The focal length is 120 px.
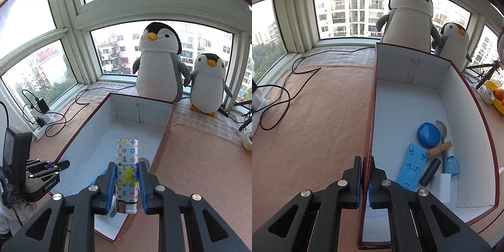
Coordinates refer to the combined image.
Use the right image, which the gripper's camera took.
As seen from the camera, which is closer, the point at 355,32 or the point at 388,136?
the point at 388,136

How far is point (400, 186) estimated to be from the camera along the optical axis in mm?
75

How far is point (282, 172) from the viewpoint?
15.3cm

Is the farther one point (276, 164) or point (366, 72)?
point (366, 72)

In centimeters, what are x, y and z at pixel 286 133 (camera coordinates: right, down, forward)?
(-18.5, 1.4, 19.2)

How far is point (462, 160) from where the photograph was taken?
0.605 ft

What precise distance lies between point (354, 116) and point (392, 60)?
155 mm

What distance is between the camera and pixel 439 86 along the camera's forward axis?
29.6 centimetres

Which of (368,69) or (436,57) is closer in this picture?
(436,57)

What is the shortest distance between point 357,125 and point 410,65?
7.34 inches

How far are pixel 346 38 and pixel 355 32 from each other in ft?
0.16

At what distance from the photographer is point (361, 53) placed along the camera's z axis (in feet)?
1.23

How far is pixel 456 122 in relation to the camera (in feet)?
0.72

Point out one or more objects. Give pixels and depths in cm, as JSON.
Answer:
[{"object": "black cylinder", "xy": [429, 172], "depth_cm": 17.3}, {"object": "blue round lid", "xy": [429, 134], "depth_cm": 20.9}, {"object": "white block", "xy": [442, 186], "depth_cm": 14.6}, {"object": "blue phone stand", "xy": [414, 167], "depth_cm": 18.5}, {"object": "grey spoon", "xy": [441, 130], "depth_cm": 22.6}, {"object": "wooden clip", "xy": [440, 148], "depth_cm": 19.3}]

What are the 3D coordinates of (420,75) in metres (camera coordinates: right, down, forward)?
(0.113, -0.129, 0.275)

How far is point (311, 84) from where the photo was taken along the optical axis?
0.27 metres

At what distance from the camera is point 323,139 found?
19.8 centimetres

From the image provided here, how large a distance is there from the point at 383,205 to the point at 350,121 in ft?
0.58
